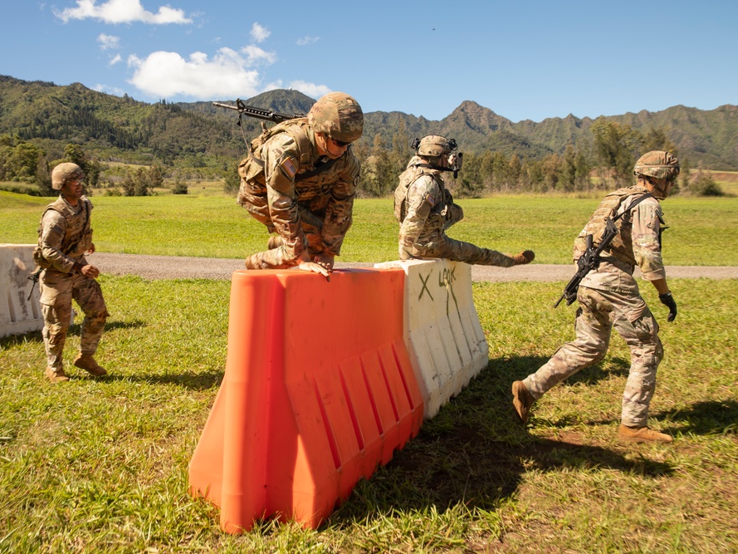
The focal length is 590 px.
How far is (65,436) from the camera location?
14.1 ft

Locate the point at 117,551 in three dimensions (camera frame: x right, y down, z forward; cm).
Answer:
(-122, 133, 284)

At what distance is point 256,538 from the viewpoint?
288 cm

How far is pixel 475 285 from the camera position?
40.5ft

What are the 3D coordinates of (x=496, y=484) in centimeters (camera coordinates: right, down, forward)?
(79, 130, 373)

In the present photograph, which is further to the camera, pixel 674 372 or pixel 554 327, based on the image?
pixel 554 327

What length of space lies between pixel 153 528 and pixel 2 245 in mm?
6334

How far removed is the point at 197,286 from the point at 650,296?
848 centimetres

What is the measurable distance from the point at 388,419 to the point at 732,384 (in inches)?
149

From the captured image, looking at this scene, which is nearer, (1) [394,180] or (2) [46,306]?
(2) [46,306]

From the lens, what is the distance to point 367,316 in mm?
3996

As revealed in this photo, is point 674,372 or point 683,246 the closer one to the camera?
point 674,372

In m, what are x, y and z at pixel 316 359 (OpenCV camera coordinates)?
(-0.30, 0.46, 3.34)

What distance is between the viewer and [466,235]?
2625cm

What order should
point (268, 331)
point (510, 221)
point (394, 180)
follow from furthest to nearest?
1. point (394, 180)
2. point (510, 221)
3. point (268, 331)

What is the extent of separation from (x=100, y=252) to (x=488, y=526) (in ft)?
57.0

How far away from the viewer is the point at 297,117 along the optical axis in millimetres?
4369

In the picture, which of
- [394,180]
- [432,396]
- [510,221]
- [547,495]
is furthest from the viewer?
[394,180]

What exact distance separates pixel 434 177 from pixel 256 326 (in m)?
3.47

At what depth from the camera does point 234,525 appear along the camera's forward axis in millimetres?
2967

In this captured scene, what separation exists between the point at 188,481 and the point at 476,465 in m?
1.87

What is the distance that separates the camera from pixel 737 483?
12.5 ft

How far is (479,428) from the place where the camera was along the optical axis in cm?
468
